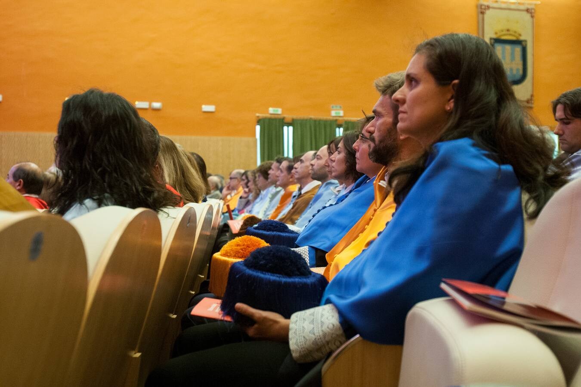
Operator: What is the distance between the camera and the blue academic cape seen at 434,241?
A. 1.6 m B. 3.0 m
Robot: A.
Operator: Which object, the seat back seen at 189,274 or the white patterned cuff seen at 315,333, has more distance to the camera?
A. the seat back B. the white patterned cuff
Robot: A.
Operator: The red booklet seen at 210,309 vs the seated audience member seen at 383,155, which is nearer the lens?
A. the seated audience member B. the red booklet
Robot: B.
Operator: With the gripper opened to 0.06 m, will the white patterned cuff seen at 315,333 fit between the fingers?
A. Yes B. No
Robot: B.
